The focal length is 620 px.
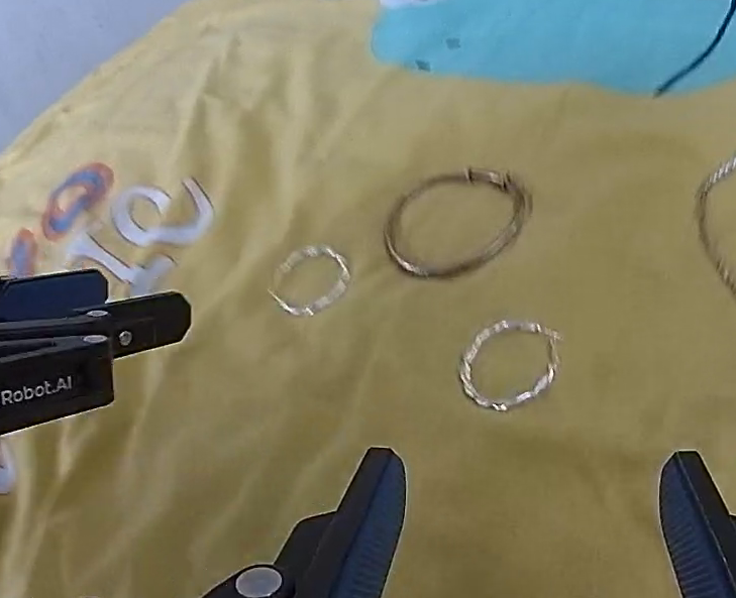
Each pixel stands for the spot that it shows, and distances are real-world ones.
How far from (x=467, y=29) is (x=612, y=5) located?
108 millimetres

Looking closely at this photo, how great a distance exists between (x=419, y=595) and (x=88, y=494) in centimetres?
16.8

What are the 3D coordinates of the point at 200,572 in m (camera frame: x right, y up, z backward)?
(-0.070, -0.102, -0.220)

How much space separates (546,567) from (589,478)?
3.3cm

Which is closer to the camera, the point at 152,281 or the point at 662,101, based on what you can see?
the point at 662,101

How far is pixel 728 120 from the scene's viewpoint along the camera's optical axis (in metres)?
0.271

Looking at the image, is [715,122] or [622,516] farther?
[715,122]

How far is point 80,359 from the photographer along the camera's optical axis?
0.160 metres

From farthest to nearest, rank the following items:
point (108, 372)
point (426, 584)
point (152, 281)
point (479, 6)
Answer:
1. point (479, 6)
2. point (152, 281)
3. point (426, 584)
4. point (108, 372)

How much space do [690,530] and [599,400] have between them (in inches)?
4.82

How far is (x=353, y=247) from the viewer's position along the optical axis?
1.032ft

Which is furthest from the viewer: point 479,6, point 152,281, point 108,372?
point 479,6

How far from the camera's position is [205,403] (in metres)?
0.278

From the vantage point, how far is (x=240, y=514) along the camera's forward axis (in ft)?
0.761

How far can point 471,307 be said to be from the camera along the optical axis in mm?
259

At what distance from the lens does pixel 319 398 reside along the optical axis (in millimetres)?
259

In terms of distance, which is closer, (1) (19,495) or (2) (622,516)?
(2) (622,516)

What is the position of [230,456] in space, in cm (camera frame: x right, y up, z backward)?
(-6.0, -6.4, -25.3)

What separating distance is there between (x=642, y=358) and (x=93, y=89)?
2.531ft

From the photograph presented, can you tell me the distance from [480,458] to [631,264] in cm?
10.2

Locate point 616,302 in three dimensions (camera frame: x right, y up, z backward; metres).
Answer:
(0.097, -0.001, -0.231)

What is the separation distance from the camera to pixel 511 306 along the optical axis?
0.250m

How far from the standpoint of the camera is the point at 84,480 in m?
0.270
